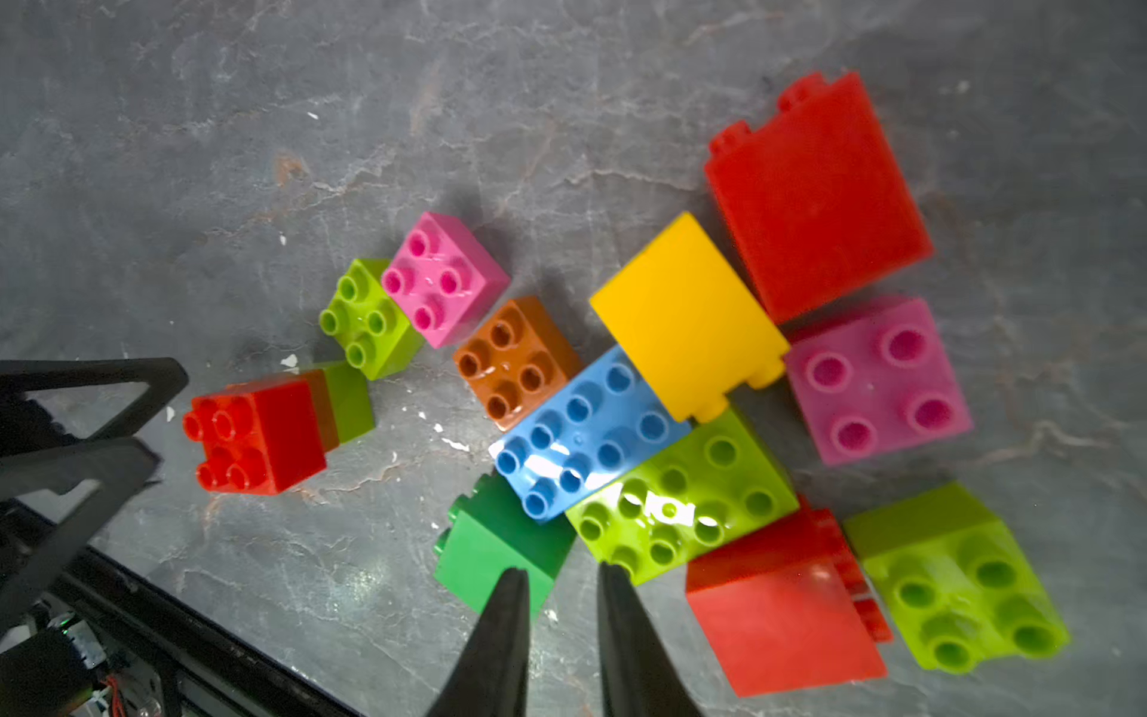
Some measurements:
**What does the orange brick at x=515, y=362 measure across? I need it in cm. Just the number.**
3.5

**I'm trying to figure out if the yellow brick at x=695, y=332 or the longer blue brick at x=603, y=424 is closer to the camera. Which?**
yellow brick

